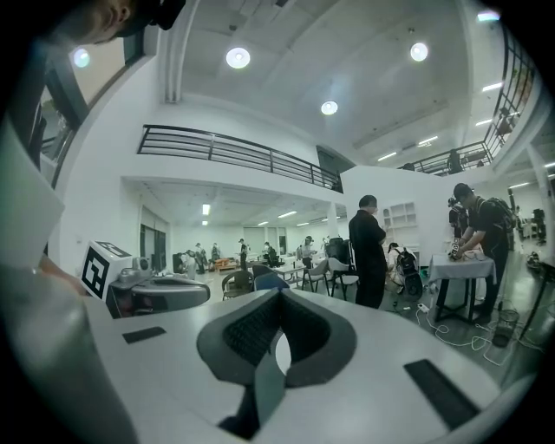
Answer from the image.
- I'd like the distance from the camera to the spot at pixel (268, 206).
A) 5.11 m B) 8.25 m
- A
- I'm wondering how far the spot at pixel (205, 206) is from the spot at pixel (175, 144).
A) 3.57 m B) 2.00 m
- B
- So how far is the spot at pixel (399, 236) from the spot at pixel (224, 188)?
A) 5.56 m B) 10.25 m
- A
- Determine whether the spot at pixel (399, 236) is positioned at a distance of less than 2 m from the camera.
A) No B) Yes
- A
- Compare the spot at pixel (224, 188) with the spot at pixel (380, 213): which one is closer to the camera?
A) the spot at pixel (380, 213) B) the spot at pixel (224, 188)
- B
- how far between the spot at pixel (268, 206) and the spot at pixel (380, 213)
A) 9.35 m B) 4.16 m C) 6.24 m
- B
- Which one is more distant from the lens: the spot at pixel (205, 206) or the spot at pixel (316, 277)?
A) the spot at pixel (205, 206) B) the spot at pixel (316, 277)
- A
- What distance separates the spot at pixel (175, 144) from the camera?
A) 3.73 m B) 2.44 m
- B
